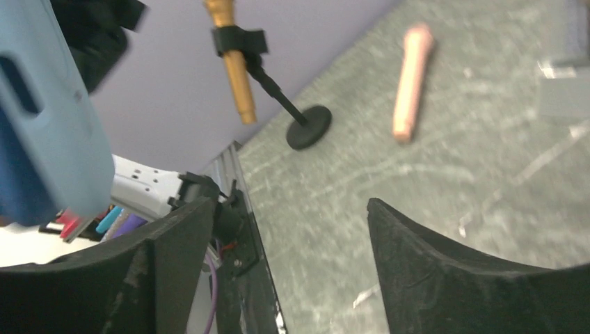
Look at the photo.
The nearer to the camera, of the spot at [542, 133] and the case located at [49, 126], is the case located at [49, 126].
Of the spot at [387, 210] and the spot at [331, 218], the one nearer the lens is the spot at [387, 210].
The camera's distance to the spot at [221, 124] comes out to 30.5 inches.
By my estimate, the spot at [53, 76] is 4.1 inches from the camera.
